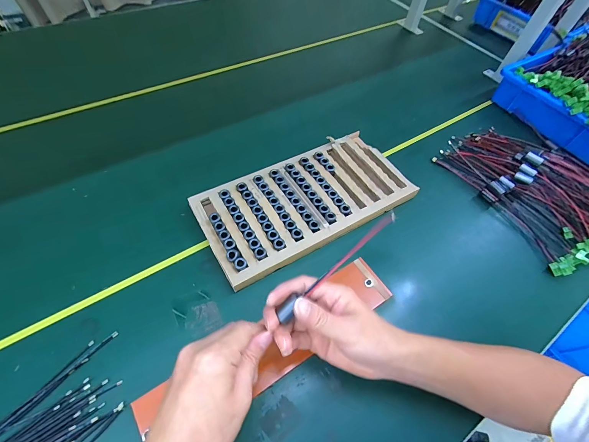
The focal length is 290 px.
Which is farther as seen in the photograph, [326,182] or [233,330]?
[326,182]

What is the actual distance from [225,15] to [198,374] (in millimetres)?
1601

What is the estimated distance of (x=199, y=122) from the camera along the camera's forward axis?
864 mm

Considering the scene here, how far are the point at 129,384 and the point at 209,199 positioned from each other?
0.893ft

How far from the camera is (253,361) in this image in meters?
0.268

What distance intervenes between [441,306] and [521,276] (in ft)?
0.502

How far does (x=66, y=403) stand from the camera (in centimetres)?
33.1

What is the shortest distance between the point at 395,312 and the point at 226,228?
0.278 meters

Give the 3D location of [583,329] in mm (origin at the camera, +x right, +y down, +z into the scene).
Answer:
(804, 301, 820)

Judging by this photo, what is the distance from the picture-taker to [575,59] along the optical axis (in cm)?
71.6

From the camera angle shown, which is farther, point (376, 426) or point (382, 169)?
point (382, 169)

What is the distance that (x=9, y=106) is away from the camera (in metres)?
0.893

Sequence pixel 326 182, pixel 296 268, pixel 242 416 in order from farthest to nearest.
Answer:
pixel 326 182 > pixel 296 268 > pixel 242 416

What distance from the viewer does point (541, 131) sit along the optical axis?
0.669 m

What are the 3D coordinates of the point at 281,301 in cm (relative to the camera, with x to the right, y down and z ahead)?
(-1.3, 7.9, 28.8)

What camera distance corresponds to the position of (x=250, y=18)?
4.682ft

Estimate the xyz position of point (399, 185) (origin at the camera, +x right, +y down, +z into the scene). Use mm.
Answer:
(189, -64, 529)

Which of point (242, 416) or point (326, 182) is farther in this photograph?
point (326, 182)

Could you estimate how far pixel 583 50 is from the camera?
2.414 feet

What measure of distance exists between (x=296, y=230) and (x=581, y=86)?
676 mm

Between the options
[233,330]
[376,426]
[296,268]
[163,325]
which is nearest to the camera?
[233,330]

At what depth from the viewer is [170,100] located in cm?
82.9

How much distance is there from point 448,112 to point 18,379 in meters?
0.915
